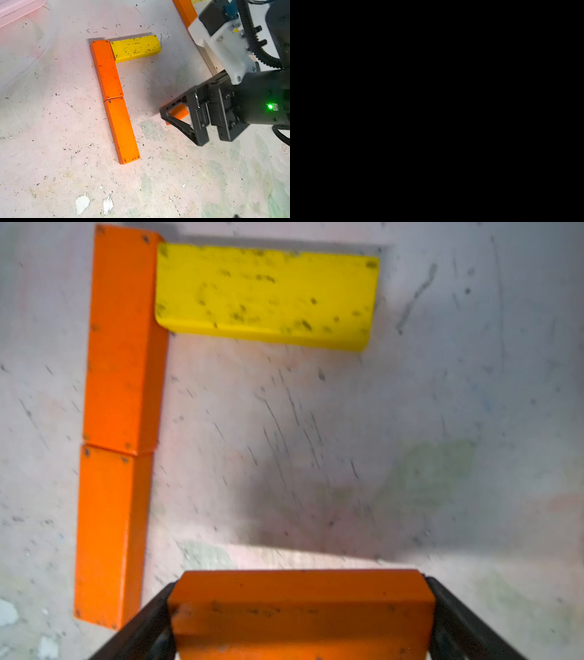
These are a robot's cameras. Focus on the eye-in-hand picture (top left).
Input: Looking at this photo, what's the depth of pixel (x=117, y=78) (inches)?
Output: ~12.9in.
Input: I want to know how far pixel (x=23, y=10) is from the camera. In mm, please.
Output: ~281mm.
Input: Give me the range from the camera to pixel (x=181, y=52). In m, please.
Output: ~0.415m.
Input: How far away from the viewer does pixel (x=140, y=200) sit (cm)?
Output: ~31.9cm.
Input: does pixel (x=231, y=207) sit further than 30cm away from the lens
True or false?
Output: True.
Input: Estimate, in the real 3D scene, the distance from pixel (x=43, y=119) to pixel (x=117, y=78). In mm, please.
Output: ~117mm.
